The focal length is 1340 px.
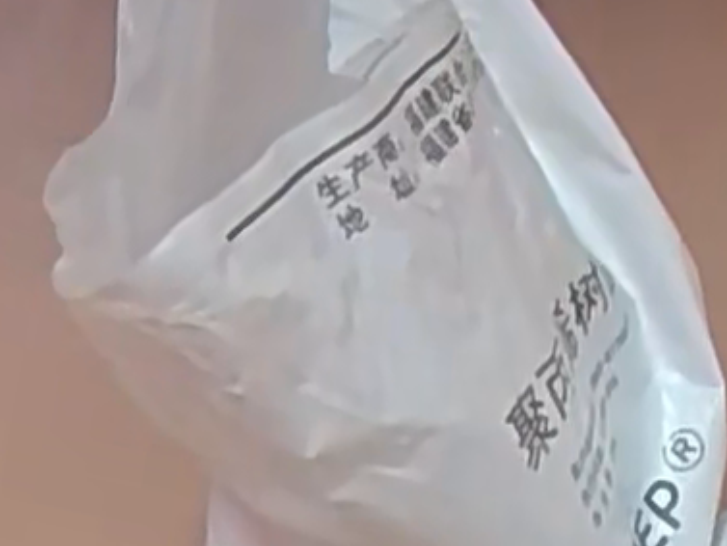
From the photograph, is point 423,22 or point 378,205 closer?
point 378,205

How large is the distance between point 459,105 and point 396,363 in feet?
0.443

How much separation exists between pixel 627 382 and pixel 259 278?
0.314 meters

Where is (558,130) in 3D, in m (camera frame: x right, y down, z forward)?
(0.121, -0.088, 0.826)

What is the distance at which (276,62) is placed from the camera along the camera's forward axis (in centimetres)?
85.4

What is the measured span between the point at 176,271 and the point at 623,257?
1.212 feet

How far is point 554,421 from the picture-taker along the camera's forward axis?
0.691m

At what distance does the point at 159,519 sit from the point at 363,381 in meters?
0.737

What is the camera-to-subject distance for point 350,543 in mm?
790

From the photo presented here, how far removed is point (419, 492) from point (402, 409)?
46mm

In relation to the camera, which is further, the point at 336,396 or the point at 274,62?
the point at 274,62

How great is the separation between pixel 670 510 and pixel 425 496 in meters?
0.223

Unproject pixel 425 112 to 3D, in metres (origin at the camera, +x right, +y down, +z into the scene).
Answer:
(0.030, -0.077, 0.648)

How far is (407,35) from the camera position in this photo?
79.7cm

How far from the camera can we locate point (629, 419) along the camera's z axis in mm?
805

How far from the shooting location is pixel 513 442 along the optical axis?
0.667 meters

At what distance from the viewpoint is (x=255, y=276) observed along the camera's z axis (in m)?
0.573

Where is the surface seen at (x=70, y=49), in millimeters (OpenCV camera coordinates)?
(-339, -259, 1583)

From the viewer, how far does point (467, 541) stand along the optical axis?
666mm

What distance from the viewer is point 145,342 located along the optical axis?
1.831ft
